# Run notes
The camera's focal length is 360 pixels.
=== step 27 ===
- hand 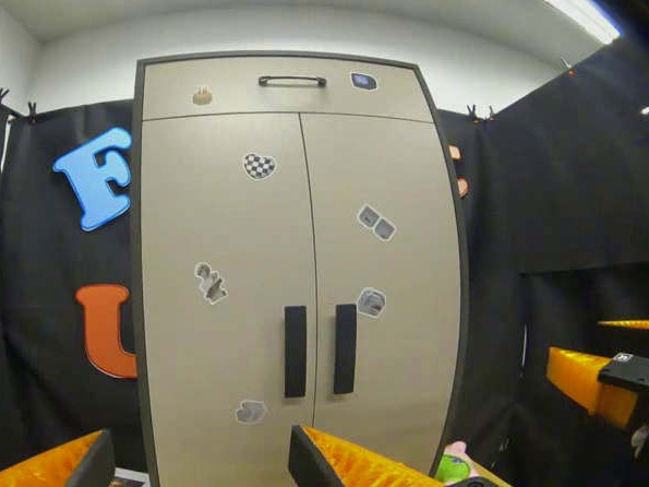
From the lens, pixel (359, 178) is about 549 millimeters away.
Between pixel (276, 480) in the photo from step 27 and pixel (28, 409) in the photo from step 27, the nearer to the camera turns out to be pixel (276, 480) in the photo from step 27.
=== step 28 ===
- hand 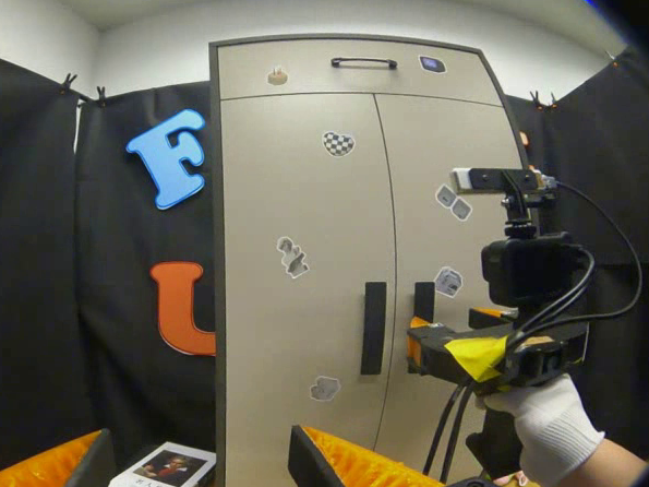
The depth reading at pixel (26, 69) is 625 millimeters.
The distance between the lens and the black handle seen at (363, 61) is 537 millimeters.
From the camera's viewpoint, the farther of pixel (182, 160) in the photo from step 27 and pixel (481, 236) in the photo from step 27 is pixel (481, 236) in the photo from step 27.
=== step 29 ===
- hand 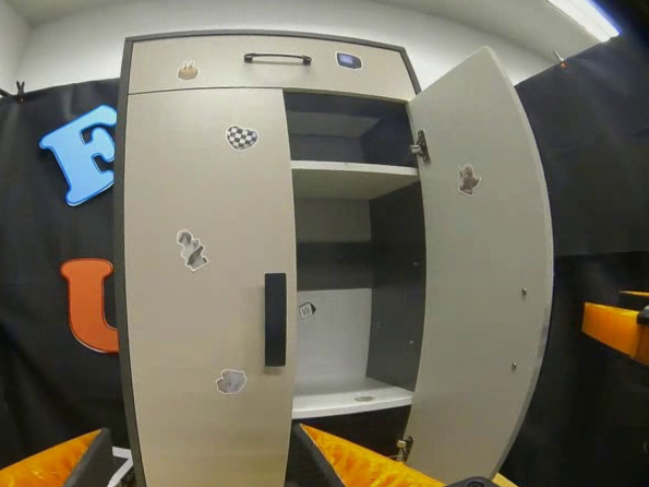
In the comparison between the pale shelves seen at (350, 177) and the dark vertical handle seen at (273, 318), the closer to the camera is the dark vertical handle.
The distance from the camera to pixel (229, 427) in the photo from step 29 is 457 millimeters.
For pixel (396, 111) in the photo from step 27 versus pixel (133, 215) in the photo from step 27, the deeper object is pixel (396, 111) in the photo from step 27.
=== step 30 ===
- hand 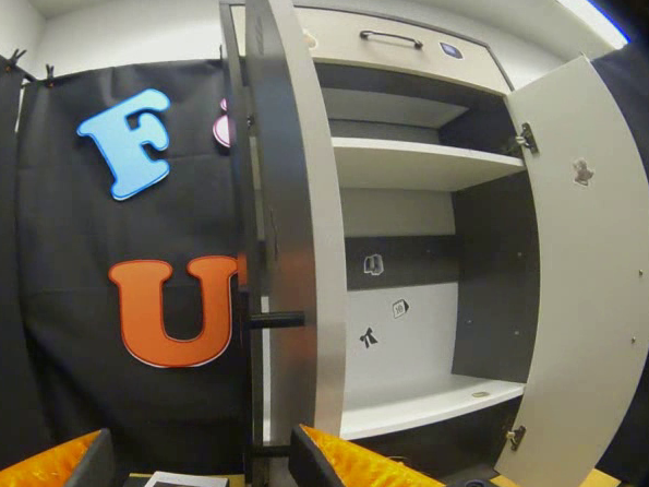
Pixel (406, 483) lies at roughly 90 millimeters from the camera.
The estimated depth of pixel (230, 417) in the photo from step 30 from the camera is 764 millimeters.
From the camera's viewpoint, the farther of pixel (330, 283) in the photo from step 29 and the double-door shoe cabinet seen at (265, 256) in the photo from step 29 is pixel (330, 283) in the photo from step 29.
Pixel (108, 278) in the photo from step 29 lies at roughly 831 millimeters from the camera.
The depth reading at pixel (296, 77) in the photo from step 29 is 536 millimeters.
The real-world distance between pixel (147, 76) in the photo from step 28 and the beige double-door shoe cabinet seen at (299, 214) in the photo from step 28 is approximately 1331 millimeters.
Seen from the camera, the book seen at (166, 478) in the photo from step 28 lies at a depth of 530 millimeters.
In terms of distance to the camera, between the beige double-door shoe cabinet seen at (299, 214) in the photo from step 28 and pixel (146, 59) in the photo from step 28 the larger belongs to pixel (146, 59) in the photo from step 28.
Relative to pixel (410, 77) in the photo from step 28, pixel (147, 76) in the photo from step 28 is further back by 726 millimeters.
